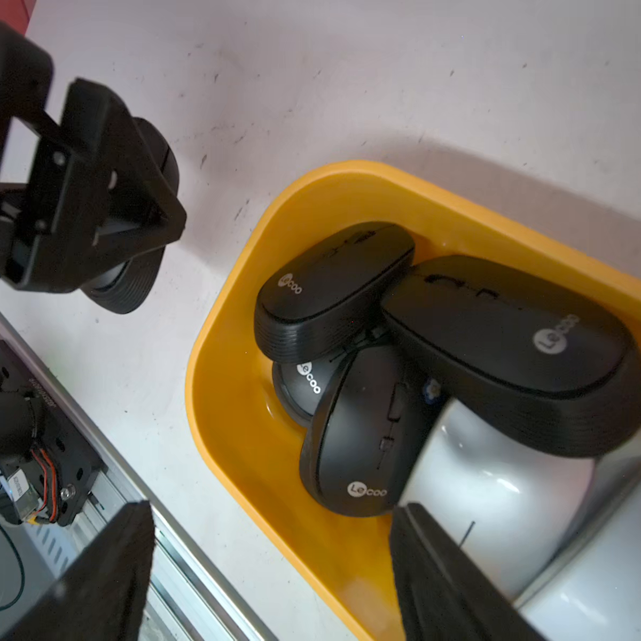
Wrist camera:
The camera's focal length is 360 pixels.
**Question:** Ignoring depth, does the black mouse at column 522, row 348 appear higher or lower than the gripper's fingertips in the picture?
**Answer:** Higher

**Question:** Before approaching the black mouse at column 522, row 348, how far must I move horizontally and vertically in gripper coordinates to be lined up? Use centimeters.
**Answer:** 8.8 cm right / 2.0 cm up

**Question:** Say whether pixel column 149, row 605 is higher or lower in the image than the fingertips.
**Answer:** Lower

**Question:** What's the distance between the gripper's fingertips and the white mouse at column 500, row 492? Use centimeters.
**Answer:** Around 10.5 cm

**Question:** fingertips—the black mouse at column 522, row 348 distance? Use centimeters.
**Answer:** Around 10.4 cm

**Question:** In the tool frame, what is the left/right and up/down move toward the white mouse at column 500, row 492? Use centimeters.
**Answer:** 9.0 cm right / 3.7 cm down

